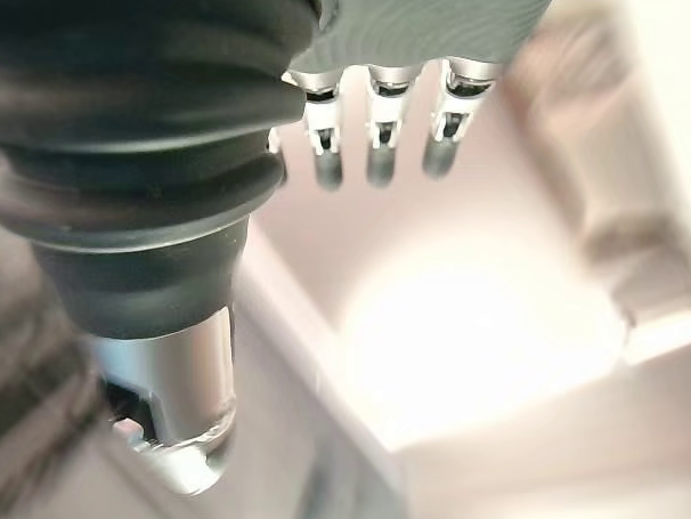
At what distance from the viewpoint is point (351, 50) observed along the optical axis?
86mm

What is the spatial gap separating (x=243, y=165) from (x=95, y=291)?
39 mm

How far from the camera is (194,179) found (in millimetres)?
61

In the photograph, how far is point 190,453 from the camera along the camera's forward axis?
17.5 cm

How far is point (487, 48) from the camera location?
3.76 inches

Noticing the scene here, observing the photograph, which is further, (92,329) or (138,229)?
(92,329)

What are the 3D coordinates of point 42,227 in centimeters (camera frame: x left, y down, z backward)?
(5.8, -0.6, -6.6)

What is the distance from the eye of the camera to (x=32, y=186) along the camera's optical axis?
2.69 inches

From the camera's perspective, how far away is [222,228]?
7.1cm

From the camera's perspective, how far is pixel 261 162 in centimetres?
7.7

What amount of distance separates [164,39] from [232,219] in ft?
0.101

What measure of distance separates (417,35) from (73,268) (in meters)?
0.089

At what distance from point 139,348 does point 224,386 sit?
6.7 cm

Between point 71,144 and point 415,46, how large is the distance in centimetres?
7.6

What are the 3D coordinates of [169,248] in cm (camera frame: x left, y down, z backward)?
(3.4, -0.2, -6.8)

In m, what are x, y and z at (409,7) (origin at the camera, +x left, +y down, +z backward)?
(-0.013, -0.052, -0.077)

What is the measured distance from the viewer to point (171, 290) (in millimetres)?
76

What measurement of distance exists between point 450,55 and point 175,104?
0.247ft

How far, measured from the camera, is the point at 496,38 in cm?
9.3

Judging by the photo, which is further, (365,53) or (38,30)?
(365,53)

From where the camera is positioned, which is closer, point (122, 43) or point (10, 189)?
point (122, 43)
